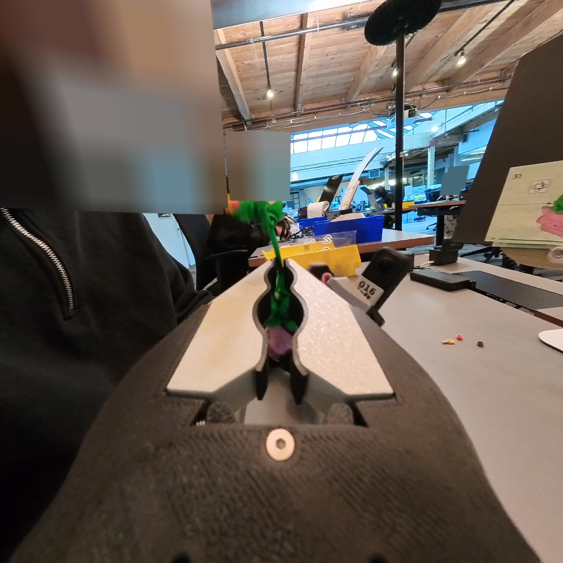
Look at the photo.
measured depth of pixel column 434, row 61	4.24 meters.
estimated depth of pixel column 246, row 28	3.27 meters.
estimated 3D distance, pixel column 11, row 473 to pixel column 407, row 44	6.20 meters.
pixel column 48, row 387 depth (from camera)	0.21 meters.
